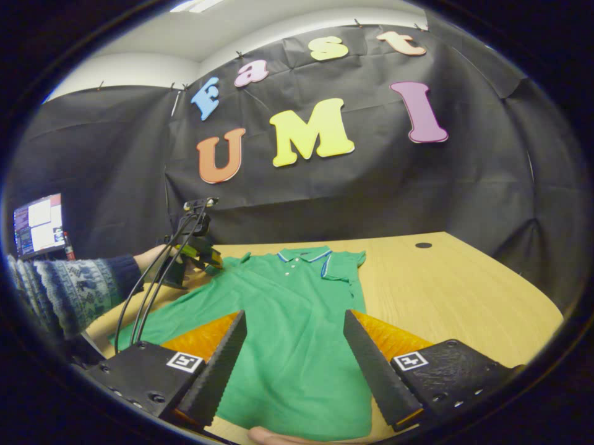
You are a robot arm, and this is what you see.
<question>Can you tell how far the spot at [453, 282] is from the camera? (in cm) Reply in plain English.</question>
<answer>From the lens, the spot at [453, 282] is about 28.1 cm away.</answer>
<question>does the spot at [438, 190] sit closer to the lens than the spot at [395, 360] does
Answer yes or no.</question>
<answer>no</answer>
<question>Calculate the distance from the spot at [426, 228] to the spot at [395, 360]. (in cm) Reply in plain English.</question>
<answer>Straight-line distance, the spot at [426, 228] to the spot at [395, 360]: 71.5 cm.</answer>
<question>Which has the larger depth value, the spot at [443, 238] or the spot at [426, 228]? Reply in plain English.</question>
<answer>Between the spot at [443, 238] and the spot at [426, 228], the more distant from the lens is the spot at [426, 228].</answer>
